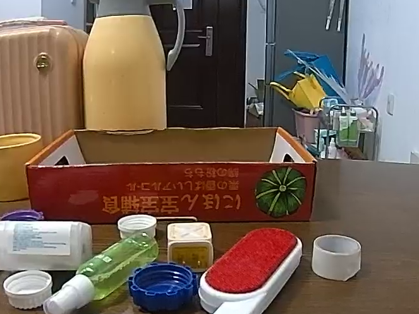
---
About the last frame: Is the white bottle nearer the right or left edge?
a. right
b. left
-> b
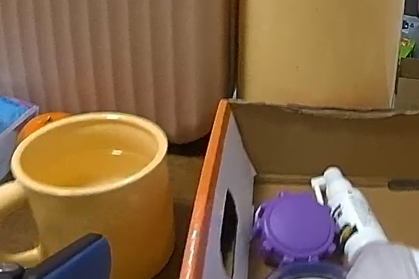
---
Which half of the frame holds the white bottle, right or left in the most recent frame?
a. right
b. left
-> a
